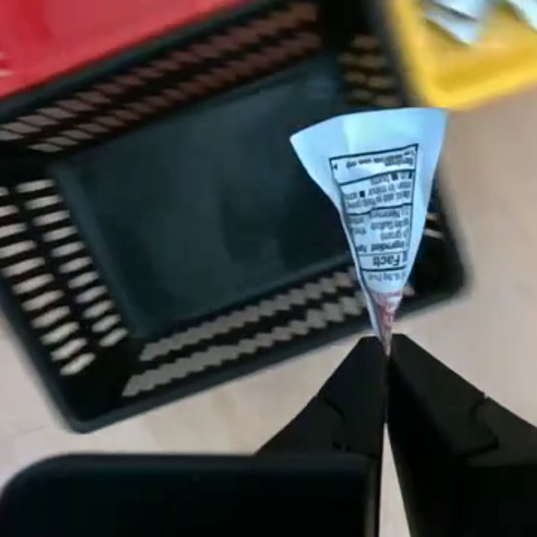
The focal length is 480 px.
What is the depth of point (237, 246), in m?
0.210
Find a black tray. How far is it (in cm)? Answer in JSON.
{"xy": [197, 224], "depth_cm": 20.7}
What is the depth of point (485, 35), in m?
0.191
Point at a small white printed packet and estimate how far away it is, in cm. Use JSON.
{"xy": [375, 188], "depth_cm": 9.8}
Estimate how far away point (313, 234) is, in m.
0.209
